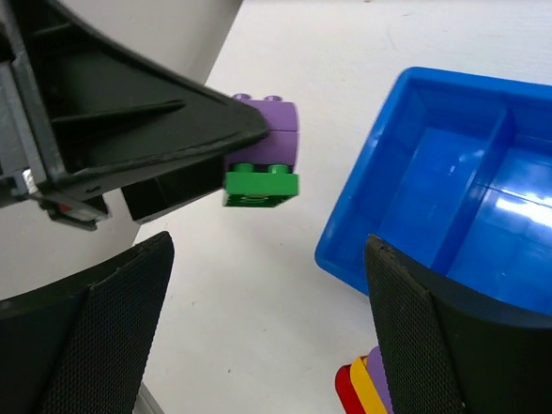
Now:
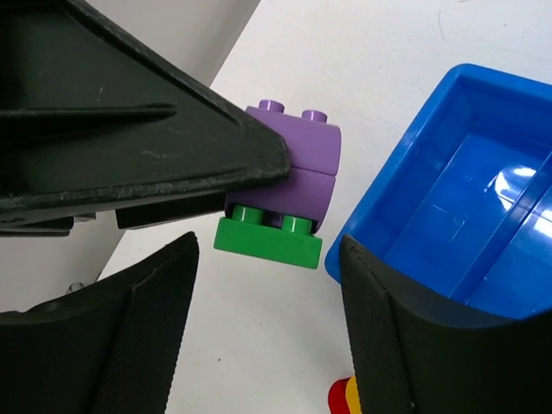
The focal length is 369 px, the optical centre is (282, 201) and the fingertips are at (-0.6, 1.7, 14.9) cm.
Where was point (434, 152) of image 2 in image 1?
[399, 147]
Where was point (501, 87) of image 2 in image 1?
[445, 83]
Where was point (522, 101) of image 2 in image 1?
[463, 93]
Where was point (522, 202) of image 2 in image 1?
[479, 180]
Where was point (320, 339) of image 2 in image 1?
[322, 333]
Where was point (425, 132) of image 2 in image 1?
[387, 130]
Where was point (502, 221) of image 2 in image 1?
[462, 198]
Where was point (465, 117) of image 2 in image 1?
[420, 114]
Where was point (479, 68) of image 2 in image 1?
[424, 69]
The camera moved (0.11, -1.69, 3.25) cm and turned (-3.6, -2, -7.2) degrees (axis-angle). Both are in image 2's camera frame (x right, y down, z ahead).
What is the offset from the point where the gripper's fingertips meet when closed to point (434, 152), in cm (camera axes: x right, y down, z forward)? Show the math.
In image 1: (399, 147)
Lens distortion: small
Corrected for the turn = (399, 147) rotated by (3.6, 2, 7.2) degrees = (422, 139)
Shift in y = 139 − 152 = -13 px
Pixels from centre = 139 − 201 = -62 px
Depth = (focal length × move down − pixels from centre × move ahead) / shift = (369 × (-1.69) − (-62) × 3.25) / (-13) = (-623.61 − (-201.5)) / (-13) = -422.11 / (-13) = 32.5 cm
Right of the camera = (x − centre x) × depth / focal length = (434 − 282) × 32.5 / 369 = 13.4 cm
Down from the camera = (y − centre y) × depth / focal length = (152 − 201) × 32.5 / 369 = -4.3 cm
Offset = (right, down, depth) − fingertips = (13.4, -4.3, 32.5) − (-0.6, 1.7, 14.9) = (14.0, -6.0, 17.6) cm
If I closed now, would that point be between the fingertips? no
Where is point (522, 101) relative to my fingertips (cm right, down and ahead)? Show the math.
In image 1: (463, 93)
Lens distortion: small
Corrected for the turn = (463, 93) rotated by (3.6, 2, 7.2) degrees = (497, 91)
Shift in x = 497 − 522 = -25 px
Pixels from centre = 497 − 282 = 215 px
Depth = (focal length × move right − pixels from centre × move ahead) / shift = (369 × 0.11 − 215 × 3.25) / (-25) = (40.59 − 698.75) / (-25) = -658.16 / (-25) = 26.3 cm
Right of the camera ≈ 17.3 cm
Down from the camera ≈ -7.2 cm
Offset = (right, down, depth) − fingertips = (17.3, -7.2, 26.3) − (-0.6, 1.7, 14.9) = (17.9, -8.9, 11.4) cm
If I closed now, would that point be between the fingertips? no
